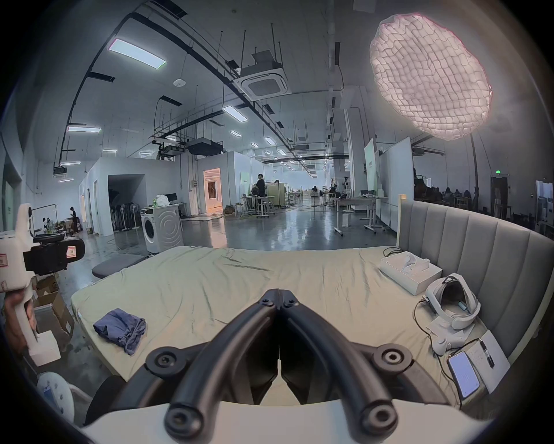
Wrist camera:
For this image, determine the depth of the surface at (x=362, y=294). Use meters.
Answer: 0.583 m
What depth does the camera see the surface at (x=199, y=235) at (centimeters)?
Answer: 386.6 cm
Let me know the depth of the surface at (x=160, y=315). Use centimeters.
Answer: 47.0 cm
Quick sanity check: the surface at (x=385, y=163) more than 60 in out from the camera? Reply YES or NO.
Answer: YES
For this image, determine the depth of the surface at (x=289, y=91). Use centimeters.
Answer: 298.4 cm
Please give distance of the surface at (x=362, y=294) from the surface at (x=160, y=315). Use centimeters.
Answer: 82.1 cm
